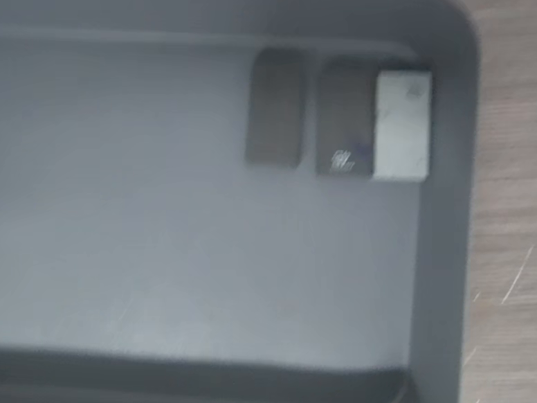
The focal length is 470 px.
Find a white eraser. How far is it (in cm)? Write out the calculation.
Position in the image: (403, 92)
Edge pixels: (375, 124), (430, 126)
Size in the image = √((430 - 375)² + (126 - 124)²) = 55 px
Actual size ≈ 2.5 cm
Distance = focal length · actual size / size in the image = 470 · 2.5 / 55 = 21.4 cm
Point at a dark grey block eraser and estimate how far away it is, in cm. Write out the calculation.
Position in the image: (274, 141)
Edge pixels: (249, 105), (303, 109)
Size in the image = √((303 - 249)² + (109 - 105)²) = 54 px
Actual size ≈ 2.6 cm
Distance = focal length · actual size / size in the image = 470 · 2.6 / 54 = 22.6 cm
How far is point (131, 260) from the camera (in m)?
0.232
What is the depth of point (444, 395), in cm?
19.9
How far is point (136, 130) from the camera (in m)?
0.229
